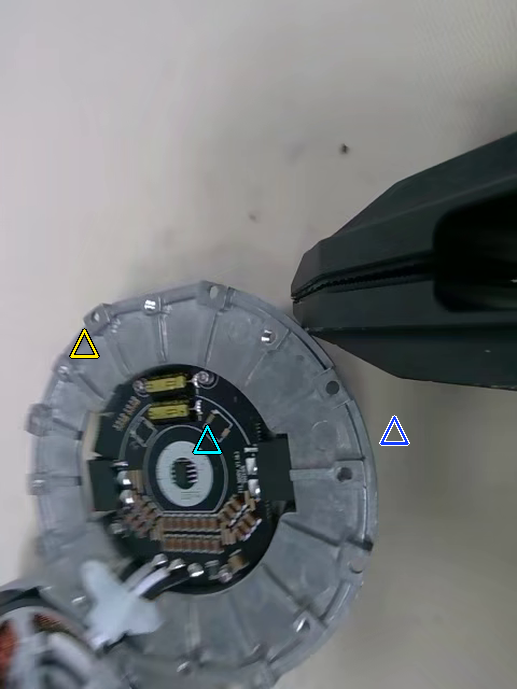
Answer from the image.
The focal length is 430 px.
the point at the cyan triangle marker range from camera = 0.104 m
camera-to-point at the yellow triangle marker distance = 0.113 m
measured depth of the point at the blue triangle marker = 0.103 m
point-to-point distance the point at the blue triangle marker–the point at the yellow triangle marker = 0.083 m
